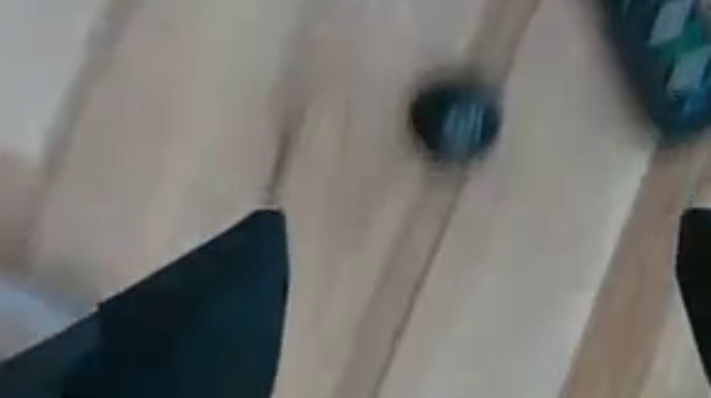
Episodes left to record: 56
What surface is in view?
Light wooden planks
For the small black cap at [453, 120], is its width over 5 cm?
No.
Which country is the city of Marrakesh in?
Marrakesh is in Morocco.
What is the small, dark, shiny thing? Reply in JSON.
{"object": "small round black object, possibly a cap"}
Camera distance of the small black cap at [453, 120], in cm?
The distance between the lens and the small black cap at [453, 120] is 29 cm.
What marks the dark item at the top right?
It has pale and green diamond-like patches on a dark background.
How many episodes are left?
There are 56 episodes left to record.
